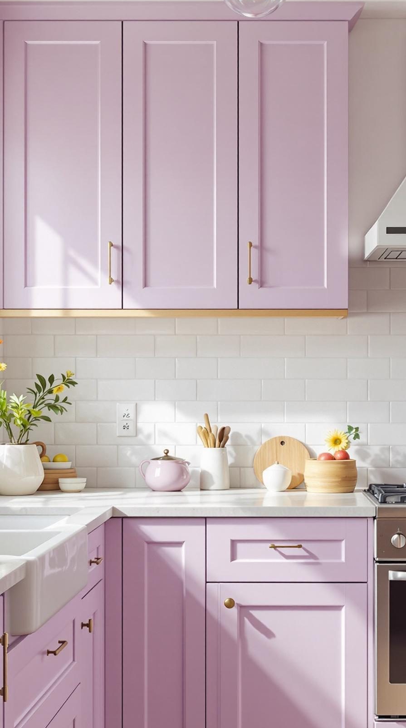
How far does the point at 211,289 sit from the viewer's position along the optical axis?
3496 mm

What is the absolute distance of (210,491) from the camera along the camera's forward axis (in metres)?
3.63

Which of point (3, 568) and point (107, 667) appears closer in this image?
point (3, 568)

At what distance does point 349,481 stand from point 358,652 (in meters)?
0.64

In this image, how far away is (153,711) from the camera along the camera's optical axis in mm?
3198

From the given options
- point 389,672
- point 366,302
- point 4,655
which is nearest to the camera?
point 4,655

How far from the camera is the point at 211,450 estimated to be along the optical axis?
143 inches

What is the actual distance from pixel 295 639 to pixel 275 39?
2.11 m

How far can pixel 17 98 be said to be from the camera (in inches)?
140

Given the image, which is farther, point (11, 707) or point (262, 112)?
point (262, 112)

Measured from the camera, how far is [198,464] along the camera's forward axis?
148 inches

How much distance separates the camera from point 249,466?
3766 mm

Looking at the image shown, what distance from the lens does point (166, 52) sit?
353cm

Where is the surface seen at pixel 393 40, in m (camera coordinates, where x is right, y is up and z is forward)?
(0.74, 1.25, 3.76)

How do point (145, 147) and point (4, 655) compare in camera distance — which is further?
point (145, 147)

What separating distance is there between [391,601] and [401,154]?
67.6 inches

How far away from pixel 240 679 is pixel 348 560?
53 cm

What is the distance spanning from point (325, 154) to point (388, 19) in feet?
2.28

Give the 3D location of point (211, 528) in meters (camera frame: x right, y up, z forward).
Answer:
(0.03, -0.55, 3.20)

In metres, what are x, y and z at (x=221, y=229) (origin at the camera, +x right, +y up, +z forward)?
(0.07, 0.48, 3.49)

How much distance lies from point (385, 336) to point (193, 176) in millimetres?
977

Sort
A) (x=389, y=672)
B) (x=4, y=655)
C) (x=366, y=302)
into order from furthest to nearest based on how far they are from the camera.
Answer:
(x=366, y=302)
(x=389, y=672)
(x=4, y=655)

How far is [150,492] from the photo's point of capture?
359 centimetres
